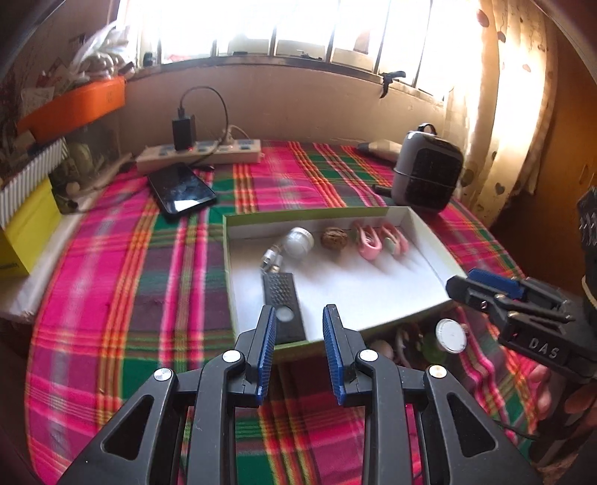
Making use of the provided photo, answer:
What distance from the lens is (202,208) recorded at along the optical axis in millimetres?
284

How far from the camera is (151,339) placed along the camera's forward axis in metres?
0.156

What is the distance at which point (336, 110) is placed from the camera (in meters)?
0.510

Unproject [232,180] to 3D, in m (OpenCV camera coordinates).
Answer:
(-0.106, -0.119, 0.346)

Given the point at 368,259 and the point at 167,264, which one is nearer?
the point at 167,264

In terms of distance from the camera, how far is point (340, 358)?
0.077 meters

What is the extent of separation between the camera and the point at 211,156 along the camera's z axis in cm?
37.7

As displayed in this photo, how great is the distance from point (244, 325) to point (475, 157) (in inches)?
23.24

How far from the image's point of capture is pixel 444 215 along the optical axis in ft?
1.216

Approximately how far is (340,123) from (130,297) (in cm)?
60.0

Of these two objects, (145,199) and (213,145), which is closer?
(145,199)

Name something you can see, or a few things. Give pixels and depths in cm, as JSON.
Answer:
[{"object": "ribbed black remote", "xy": [283, 307], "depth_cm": 17.2}]

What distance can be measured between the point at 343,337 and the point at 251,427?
0.350 ft

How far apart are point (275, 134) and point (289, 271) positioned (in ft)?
1.450

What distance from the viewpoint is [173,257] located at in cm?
22.2

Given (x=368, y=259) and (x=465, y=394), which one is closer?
(x=465, y=394)

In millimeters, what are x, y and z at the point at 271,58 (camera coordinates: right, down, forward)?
(-64, -457, 391)

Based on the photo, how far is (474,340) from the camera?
0.189 m
